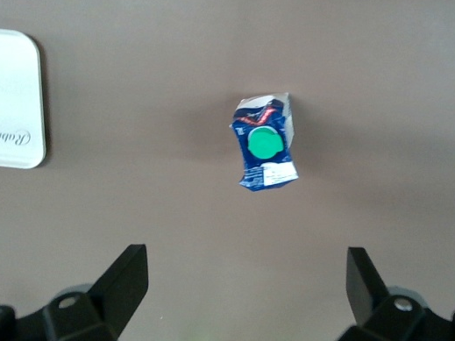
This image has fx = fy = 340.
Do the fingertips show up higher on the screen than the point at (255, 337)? Yes.
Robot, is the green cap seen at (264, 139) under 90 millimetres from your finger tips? No.
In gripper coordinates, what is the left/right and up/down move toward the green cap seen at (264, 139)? 4 millimetres right, then 30 millimetres up.
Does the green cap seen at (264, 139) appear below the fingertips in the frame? No.
